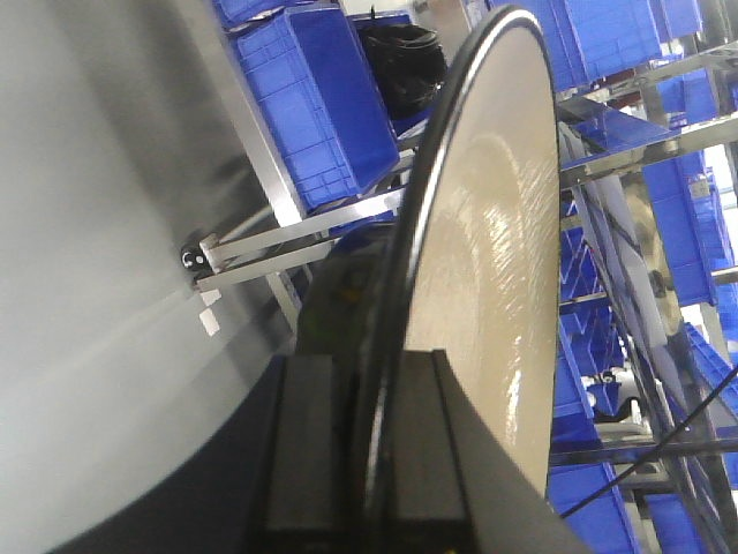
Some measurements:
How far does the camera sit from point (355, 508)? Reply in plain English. From where the picture was taken, point (355, 508) is about 0.08 m away.
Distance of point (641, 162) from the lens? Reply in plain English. The distance from the camera to point (641, 162) comes out to 1.02 m.
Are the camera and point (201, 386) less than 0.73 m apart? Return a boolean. false
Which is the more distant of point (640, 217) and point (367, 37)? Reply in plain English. Between point (367, 37) and point (640, 217), the one that lies farther from the camera is point (367, 37).
